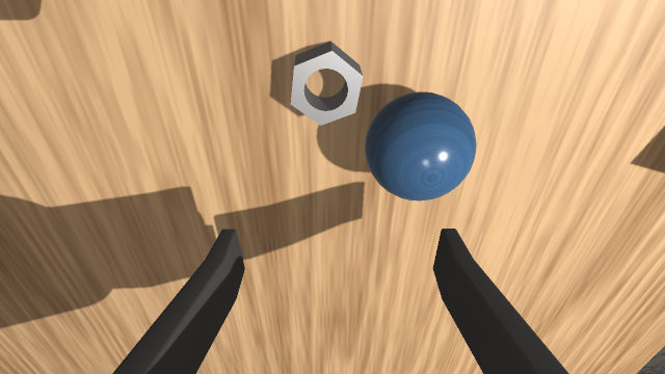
* **end effector tip to the ball distance:** 53 millimetres.
* **lateral gap from the jaws to the nut:** 4 millimetres left.
* **pixel [82, 347] L/R of the fingertips:** Left.
* **estimated depth of pixel [288, 299]:** 232 millimetres.
* **sideways move to pixel [288, 299]:** 31 millimetres left.
* **pixel [216, 92] lateral position vs fingertips:** 51 millimetres left.
